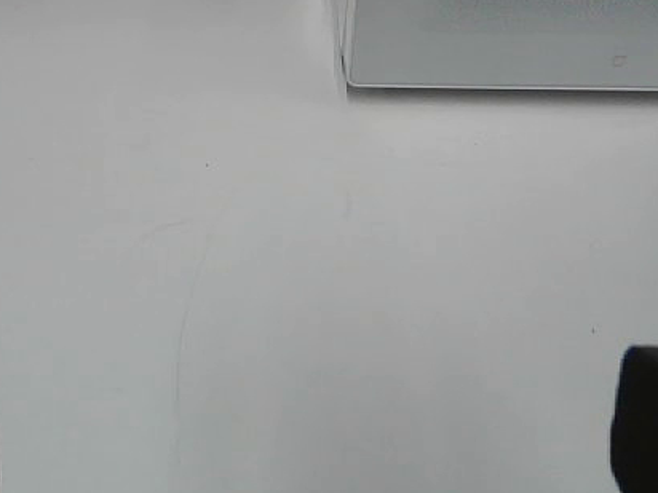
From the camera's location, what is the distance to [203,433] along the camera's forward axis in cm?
37.5

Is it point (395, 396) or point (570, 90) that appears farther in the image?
point (570, 90)

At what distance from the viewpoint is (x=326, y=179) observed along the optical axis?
48.6 centimetres

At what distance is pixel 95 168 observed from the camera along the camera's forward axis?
1.585 ft

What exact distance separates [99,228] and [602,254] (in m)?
0.288

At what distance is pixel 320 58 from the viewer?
1.844 ft

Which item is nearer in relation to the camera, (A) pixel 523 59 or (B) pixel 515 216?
(B) pixel 515 216

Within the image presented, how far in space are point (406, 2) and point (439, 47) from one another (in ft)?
0.133

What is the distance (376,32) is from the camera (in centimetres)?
48.7

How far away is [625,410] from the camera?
0.121m

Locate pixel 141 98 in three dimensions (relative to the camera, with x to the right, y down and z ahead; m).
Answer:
(-0.126, -0.100, 0.527)

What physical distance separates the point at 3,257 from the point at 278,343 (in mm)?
163

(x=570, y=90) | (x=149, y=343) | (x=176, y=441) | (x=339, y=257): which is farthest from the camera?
(x=570, y=90)

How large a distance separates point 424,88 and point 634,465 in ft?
1.469

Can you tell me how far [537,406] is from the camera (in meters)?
0.393

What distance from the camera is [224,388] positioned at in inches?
15.35

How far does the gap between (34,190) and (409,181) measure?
227 millimetres

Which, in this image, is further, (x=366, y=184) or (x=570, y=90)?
(x=570, y=90)

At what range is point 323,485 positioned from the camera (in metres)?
0.361

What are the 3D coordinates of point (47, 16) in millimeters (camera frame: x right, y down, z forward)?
(-209, -171, 580)

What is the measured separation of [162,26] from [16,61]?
0.346 feet

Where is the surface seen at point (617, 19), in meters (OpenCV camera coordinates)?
(0.177, -0.139, 0.492)

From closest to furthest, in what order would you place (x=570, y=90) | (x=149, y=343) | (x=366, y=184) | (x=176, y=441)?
(x=176, y=441), (x=149, y=343), (x=366, y=184), (x=570, y=90)
